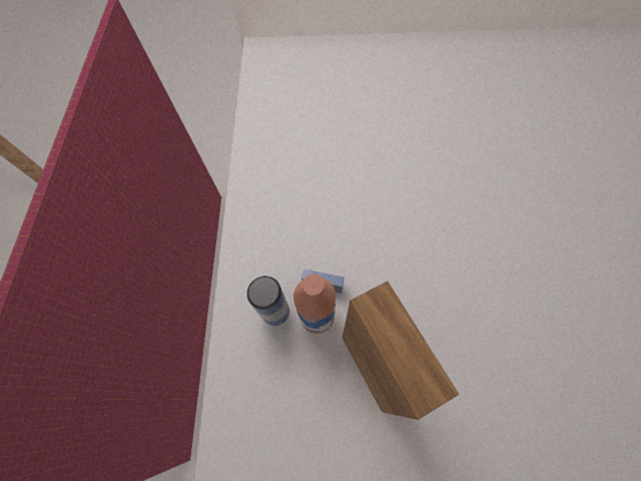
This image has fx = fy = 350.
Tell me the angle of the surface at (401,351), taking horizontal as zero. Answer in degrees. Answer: 0 deg.
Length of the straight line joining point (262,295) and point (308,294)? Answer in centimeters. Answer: 9 centimetres.
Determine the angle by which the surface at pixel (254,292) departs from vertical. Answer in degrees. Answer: 89 deg.
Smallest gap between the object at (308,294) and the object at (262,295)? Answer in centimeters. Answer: 2 centimetres.
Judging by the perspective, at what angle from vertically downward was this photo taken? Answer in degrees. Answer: 25 deg.
